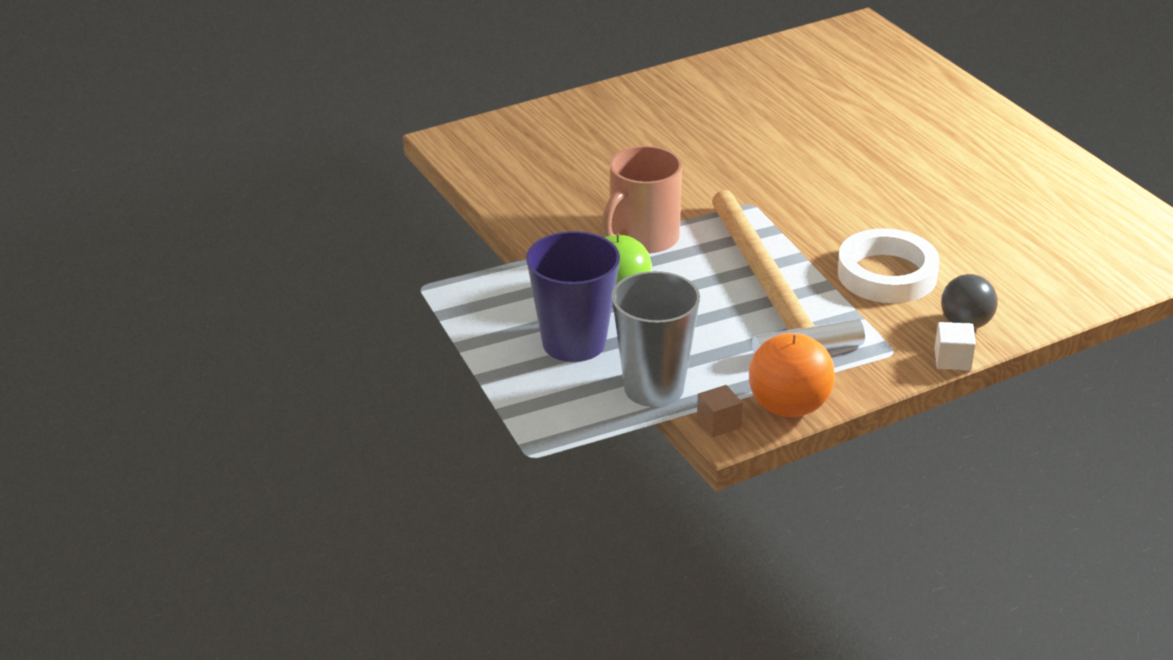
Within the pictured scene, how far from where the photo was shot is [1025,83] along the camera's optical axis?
371.5cm

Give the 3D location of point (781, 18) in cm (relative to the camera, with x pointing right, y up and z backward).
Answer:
(42.4, 67.7, -395.4)

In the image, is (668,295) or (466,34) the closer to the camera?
(668,295)

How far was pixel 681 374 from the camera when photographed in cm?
174.0

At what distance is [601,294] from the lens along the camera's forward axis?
1.762 meters

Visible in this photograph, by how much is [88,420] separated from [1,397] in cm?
16.4

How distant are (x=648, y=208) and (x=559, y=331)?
216 millimetres

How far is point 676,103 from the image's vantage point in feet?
7.325

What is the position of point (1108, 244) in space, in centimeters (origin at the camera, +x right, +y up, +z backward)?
(56.7, 9.3, -197.7)

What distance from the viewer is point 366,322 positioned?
10.041ft

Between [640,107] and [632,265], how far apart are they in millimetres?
423

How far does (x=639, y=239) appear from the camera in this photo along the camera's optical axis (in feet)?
6.420

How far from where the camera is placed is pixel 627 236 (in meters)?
1.887

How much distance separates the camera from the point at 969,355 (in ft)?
5.858

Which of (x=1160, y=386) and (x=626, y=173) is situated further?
(x=1160, y=386)

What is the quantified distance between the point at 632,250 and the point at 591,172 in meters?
0.265

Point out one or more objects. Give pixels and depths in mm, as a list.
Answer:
- cube (954, 346): 1781 mm

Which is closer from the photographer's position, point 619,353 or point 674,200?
point 619,353
